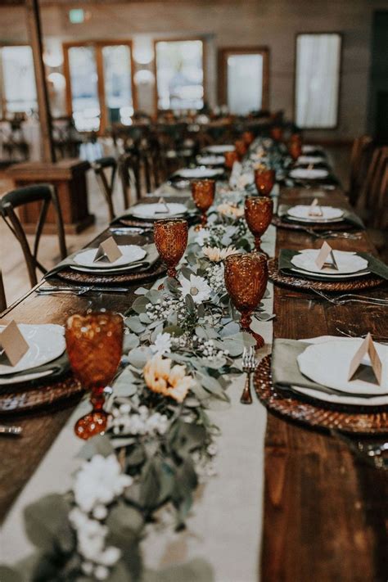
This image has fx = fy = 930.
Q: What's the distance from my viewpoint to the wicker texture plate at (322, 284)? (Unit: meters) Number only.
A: 2.48
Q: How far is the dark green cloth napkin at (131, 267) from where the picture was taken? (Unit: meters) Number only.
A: 2.60
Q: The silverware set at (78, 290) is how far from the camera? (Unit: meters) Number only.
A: 2.51
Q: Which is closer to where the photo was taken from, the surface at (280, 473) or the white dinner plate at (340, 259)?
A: surface at (280, 473)
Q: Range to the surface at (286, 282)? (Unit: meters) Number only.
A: 2.49
